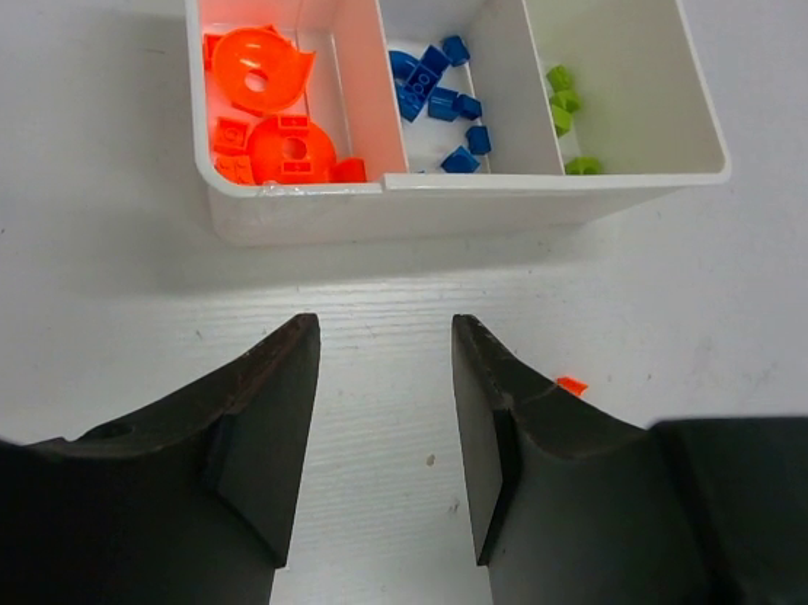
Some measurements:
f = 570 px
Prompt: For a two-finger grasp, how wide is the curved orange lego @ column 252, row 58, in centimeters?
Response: I'd estimate 4.7 centimeters.

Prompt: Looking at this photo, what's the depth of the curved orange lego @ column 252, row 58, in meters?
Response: Somewhere near 0.288 meters.

